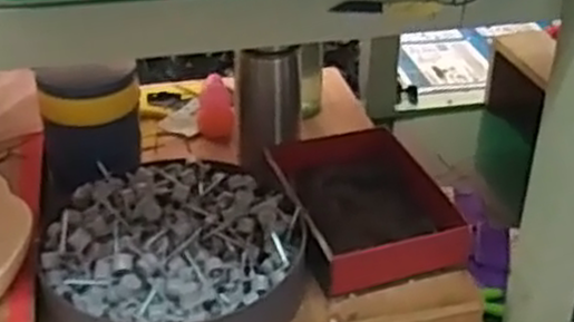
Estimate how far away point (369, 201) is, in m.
0.75
